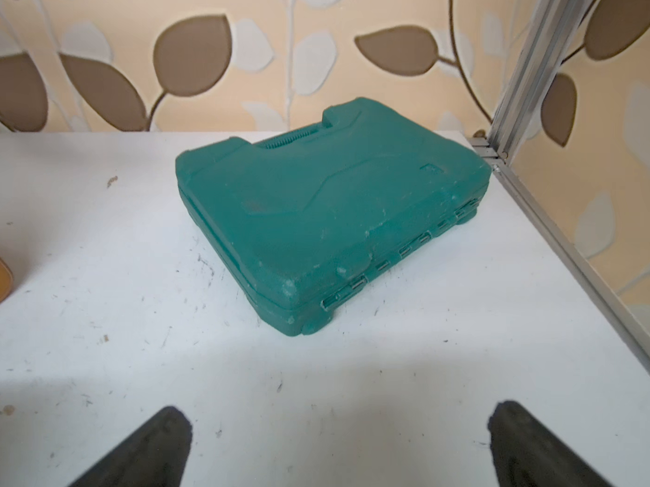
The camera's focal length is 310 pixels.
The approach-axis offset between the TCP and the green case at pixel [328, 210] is 16 cm.
